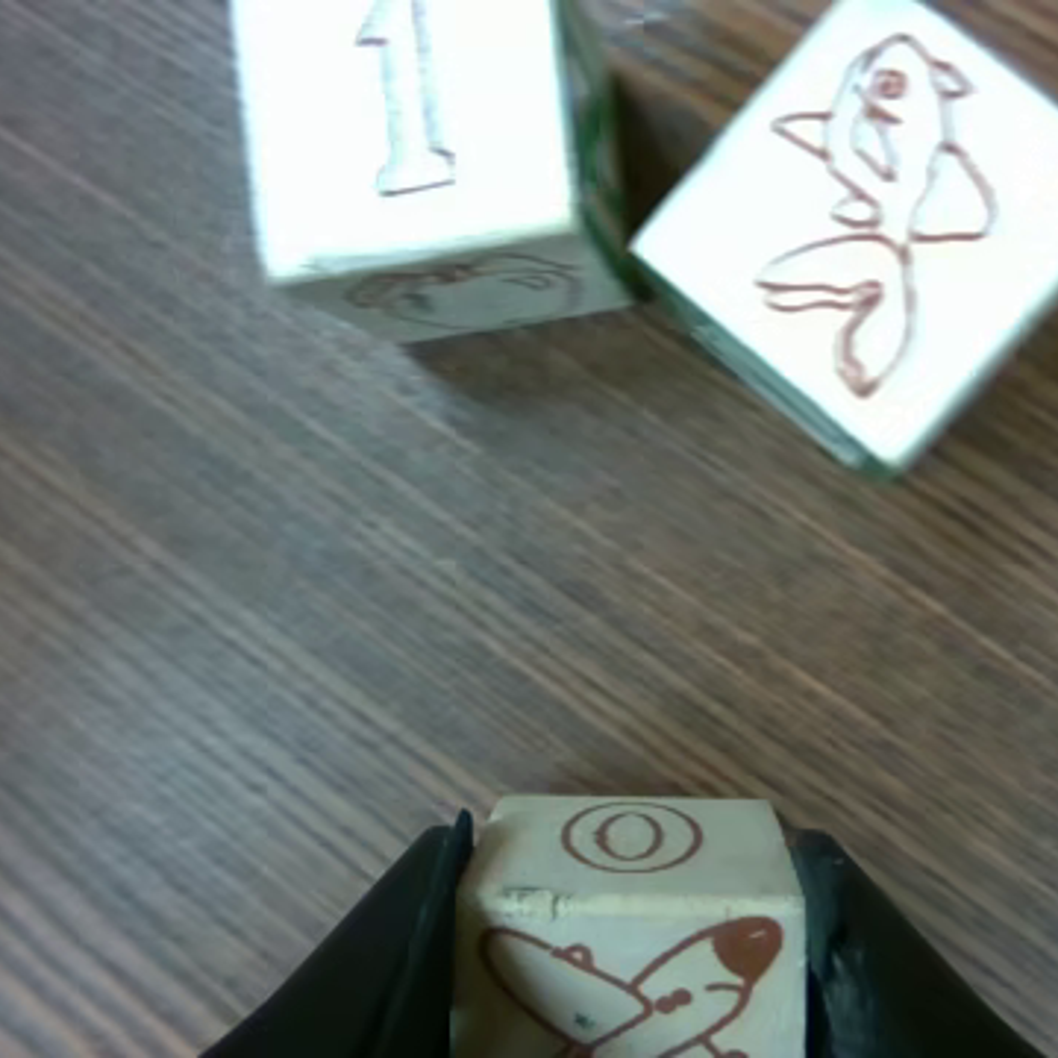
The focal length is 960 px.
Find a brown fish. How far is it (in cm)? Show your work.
Location: (883, 218)
Edge pixels: (792, 310), (954, 68)
Apparent size = √((954 − 792)² + (310 − 68)²) = 291 px
True size ≈ 2.3 cm
Depth = focal length × true size / apparent size = 960 × 2.3 / 291 = 7.6 cm
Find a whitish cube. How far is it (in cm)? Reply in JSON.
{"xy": [630, 880], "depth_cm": 8.1}
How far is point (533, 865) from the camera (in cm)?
8.4
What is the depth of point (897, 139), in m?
0.077
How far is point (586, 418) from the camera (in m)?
0.112
